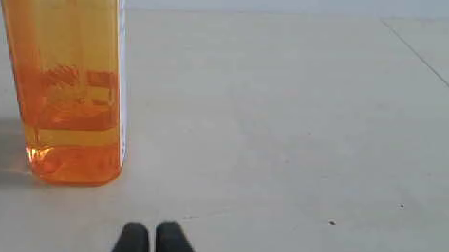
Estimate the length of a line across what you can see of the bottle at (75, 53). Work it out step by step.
Physical span ≈ 7.1 cm
Edges: (9, 54), (120, 53)
Span in the image = √((120 - 9)² + (54 - 53)²) = 111 px
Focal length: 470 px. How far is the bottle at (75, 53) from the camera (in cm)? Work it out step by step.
Distance = focal length · physical span / span in the image = 470 · 7.1 / 111 = 30.1 cm
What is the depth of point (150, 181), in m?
0.37
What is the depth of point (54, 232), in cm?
32.7
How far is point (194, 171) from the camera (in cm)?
38.4
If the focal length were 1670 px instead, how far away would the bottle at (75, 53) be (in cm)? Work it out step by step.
Distance = focal length · physical span / span in the image = 1670 · 7.1 / 111 = 106.8 cm
